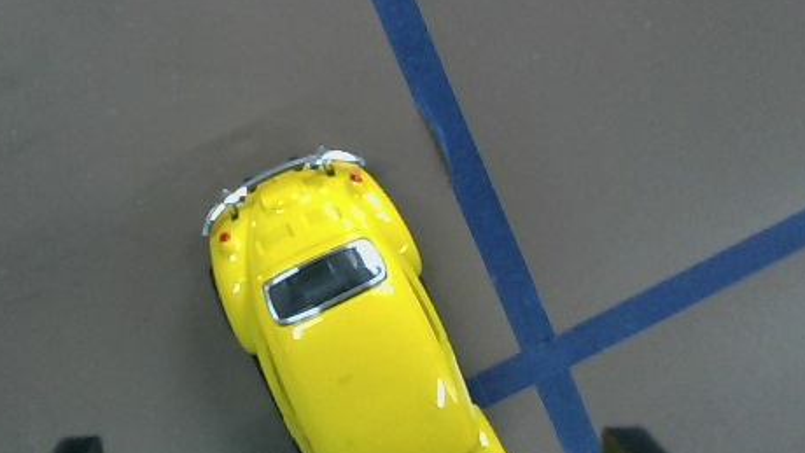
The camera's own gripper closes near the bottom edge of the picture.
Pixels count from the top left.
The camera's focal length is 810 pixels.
which way to nudge the arm for the blue tape grid @ [546, 359], left or right
Use a full sentence.

The lateral correction needed for the blue tape grid @ [546, 359] is to the right.

Tell me the distance from the camera to the blue tape grid @ [546, 359]. Use a full sentence.

The camera depth at the blue tape grid @ [546, 359] is 21.1 cm.

For alignment with the yellow beetle car @ [312, 249], how should the TCP move across and up or down in its own frame? Use a full sentence.

Centering the claw on the yellow beetle car @ [312, 249] means moving it 0.6 cm to the left and 3.6 cm up.

How far ahead of the fingertips, along the gripper's axis, is the yellow beetle car @ [312, 249]? Use a full sentence.

The approach-axis offset between the TCP and the yellow beetle car @ [312, 249] is 1.7 cm.

